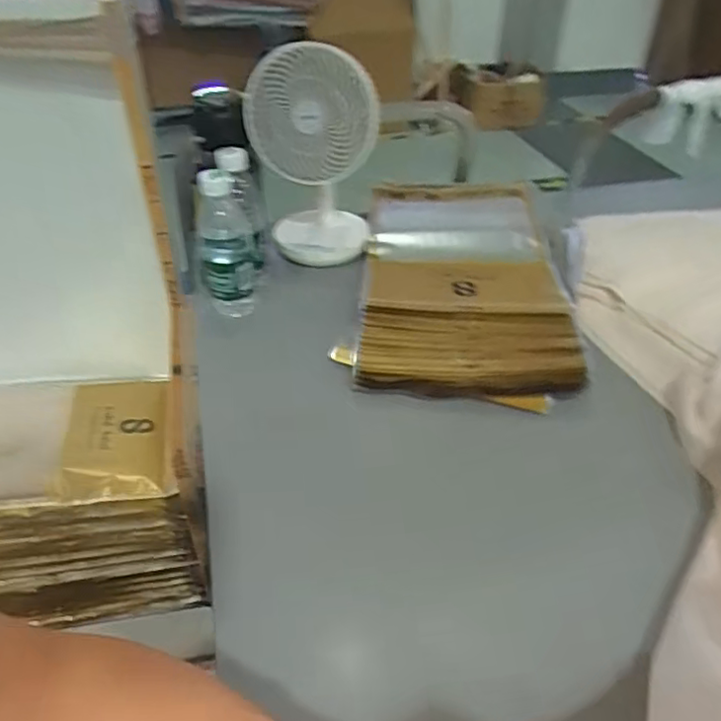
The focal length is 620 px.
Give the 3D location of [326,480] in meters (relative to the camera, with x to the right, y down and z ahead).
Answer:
(-0.034, 0.120, 0.624)

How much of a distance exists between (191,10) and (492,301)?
2.172m

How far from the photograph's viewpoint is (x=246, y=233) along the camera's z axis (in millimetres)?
726

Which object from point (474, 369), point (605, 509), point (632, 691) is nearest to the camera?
point (632, 691)

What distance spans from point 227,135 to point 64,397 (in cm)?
40.4

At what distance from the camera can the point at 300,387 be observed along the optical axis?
26.78 inches

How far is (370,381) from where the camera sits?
67.2 centimetres

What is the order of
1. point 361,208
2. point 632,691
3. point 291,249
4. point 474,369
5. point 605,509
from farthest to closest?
point 361,208 > point 291,249 > point 474,369 > point 605,509 > point 632,691

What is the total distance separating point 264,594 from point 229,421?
7.13 inches

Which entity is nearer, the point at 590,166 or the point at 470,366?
the point at 470,366

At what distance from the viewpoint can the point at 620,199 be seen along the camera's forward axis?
1039 mm

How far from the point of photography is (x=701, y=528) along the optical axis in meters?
0.519

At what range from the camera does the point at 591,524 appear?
1.957ft

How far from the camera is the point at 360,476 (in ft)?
2.048

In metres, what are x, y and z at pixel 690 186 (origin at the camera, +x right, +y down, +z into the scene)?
(0.540, -0.285, 1.017)

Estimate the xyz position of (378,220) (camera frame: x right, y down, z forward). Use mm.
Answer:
(28, -210, 937)

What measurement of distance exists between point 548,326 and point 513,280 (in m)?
0.114

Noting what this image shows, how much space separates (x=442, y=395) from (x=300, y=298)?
247mm

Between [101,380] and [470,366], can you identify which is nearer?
[470,366]

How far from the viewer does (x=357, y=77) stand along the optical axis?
0.744m

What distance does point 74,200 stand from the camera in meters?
0.728

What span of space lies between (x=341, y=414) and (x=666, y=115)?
80.5 cm

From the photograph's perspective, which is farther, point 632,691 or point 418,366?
point 418,366
